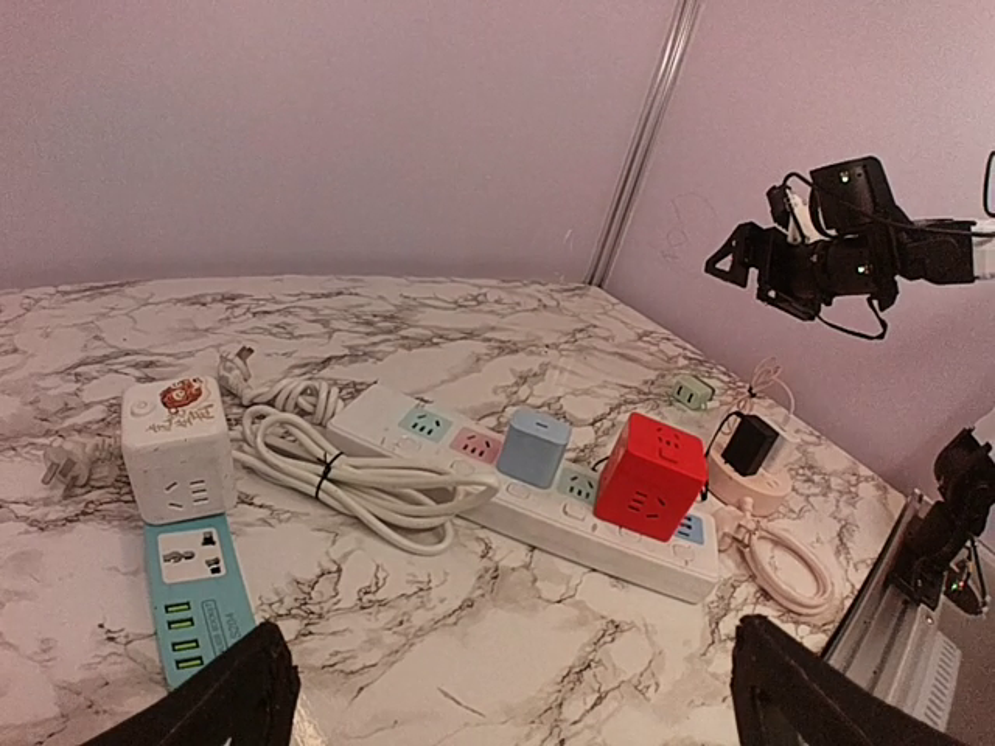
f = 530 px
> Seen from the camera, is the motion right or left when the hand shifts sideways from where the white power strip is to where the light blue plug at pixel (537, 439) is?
Right.
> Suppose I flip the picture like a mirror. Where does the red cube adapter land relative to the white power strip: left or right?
Left.
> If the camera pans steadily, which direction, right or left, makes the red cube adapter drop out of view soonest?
Left.
